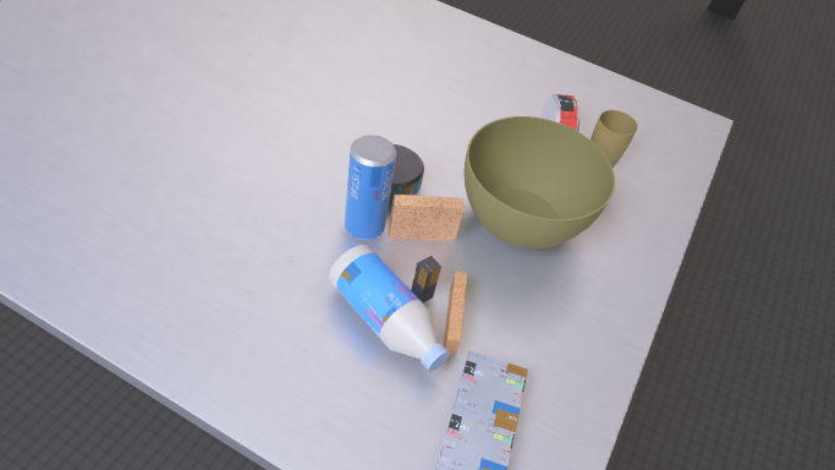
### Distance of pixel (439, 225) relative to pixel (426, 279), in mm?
108

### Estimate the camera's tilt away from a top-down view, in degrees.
42

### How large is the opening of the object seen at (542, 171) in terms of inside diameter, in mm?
183

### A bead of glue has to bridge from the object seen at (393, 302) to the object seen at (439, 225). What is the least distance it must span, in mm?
58

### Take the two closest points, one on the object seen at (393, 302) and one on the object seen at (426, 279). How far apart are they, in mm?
17

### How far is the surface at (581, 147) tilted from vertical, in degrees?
5

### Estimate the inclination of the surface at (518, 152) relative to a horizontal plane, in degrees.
67

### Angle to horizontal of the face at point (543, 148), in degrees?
73

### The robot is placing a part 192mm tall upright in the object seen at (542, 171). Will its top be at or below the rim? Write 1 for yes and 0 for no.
0

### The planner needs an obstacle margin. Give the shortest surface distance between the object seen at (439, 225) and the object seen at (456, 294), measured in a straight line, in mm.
75

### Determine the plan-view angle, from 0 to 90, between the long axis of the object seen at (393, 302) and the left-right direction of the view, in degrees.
50

